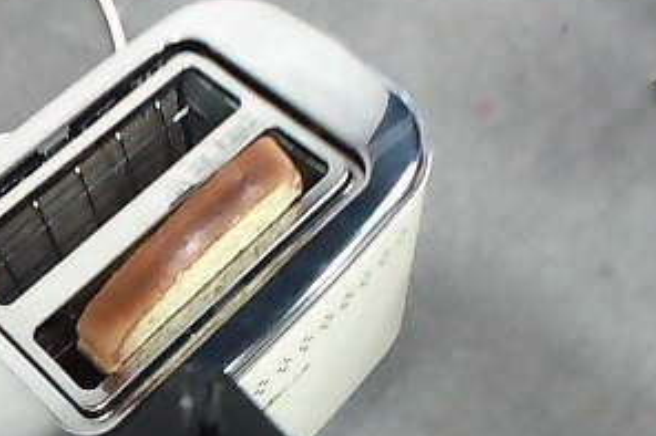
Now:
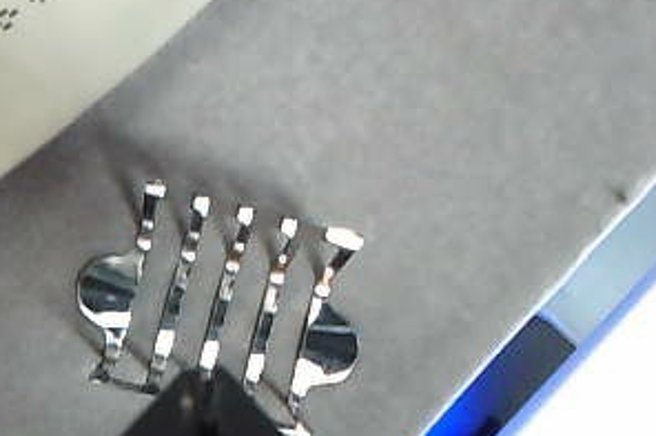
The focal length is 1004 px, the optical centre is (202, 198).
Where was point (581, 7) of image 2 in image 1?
[648, 395]
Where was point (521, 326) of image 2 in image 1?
out of view
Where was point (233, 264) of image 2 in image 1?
out of view
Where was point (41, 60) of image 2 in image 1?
out of view
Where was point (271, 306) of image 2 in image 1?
out of view
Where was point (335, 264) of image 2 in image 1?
out of view
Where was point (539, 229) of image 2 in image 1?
out of view
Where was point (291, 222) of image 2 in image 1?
out of view
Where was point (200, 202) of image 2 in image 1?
out of view
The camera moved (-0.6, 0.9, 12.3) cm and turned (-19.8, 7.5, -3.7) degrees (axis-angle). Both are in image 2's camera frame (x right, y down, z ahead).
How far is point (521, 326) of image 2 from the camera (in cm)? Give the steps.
Same point in image 1: out of view, so can't triangulate
Depth by eye ≈ 41.8 cm
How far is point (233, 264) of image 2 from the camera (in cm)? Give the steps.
Same point in image 1: out of view, so can't triangulate
Depth by eye ≈ 41.6 cm
